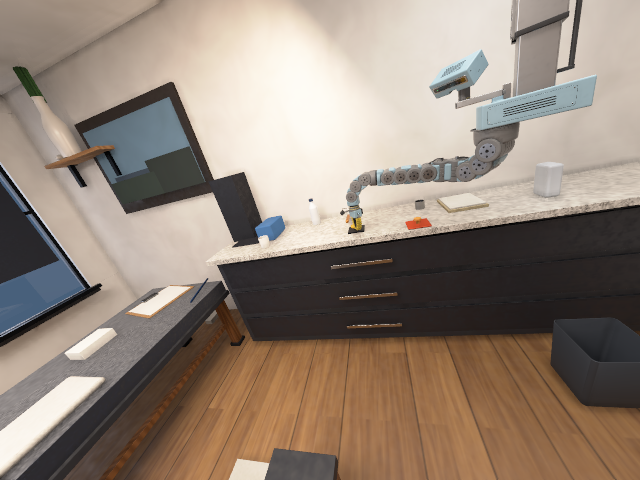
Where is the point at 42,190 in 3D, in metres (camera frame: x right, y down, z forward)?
(-2.814, -0.502, 2.286)

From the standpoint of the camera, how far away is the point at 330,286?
1.634 meters

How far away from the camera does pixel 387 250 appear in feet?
4.701

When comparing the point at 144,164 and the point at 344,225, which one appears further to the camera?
the point at 144,164

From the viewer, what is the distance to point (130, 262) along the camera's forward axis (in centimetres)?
271.2

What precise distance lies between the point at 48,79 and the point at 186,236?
171.9cm

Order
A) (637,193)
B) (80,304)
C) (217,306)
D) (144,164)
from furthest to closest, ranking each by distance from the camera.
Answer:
(80,304), (144,164), (217,306), (637,193)

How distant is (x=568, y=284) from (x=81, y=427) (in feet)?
8.428

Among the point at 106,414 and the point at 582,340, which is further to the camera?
the point at 582,340

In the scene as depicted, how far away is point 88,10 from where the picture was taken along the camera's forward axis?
1.486 m

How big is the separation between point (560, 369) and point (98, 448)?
2.917 meters

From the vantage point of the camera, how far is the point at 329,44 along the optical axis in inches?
58.42

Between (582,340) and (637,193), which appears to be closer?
(637,193)

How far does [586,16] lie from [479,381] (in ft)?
6.898

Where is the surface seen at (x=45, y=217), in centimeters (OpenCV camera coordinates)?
(-277.3, -22.7, 227.7)

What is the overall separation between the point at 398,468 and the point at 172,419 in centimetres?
151.6

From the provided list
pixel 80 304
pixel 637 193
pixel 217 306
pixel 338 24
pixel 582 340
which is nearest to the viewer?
pixel 637 193

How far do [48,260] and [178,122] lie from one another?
192.3cm

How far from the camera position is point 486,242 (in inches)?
50.91

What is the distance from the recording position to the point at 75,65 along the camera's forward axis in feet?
6.139

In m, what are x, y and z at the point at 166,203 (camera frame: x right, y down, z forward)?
(-1.512, -0.360, 2.221)

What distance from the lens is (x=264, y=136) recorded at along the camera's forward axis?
1805 mm

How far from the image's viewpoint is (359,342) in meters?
1.794
